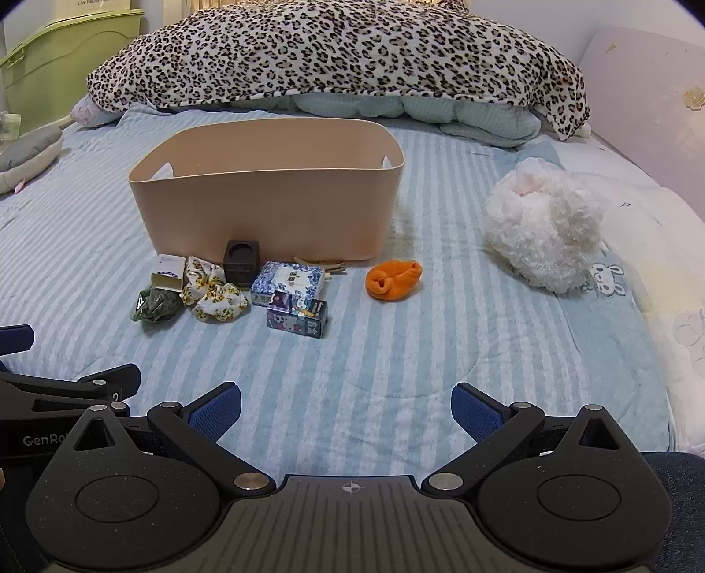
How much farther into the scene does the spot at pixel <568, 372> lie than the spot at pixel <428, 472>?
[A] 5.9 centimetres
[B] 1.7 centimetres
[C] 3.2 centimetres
A

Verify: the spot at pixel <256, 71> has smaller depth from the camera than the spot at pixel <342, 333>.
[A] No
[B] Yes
A

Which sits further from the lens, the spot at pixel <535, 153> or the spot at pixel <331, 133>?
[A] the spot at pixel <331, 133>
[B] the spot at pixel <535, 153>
B

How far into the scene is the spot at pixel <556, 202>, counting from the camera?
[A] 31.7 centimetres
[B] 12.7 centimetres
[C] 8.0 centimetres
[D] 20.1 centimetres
A

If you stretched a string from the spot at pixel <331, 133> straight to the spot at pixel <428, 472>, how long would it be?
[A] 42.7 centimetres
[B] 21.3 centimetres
A

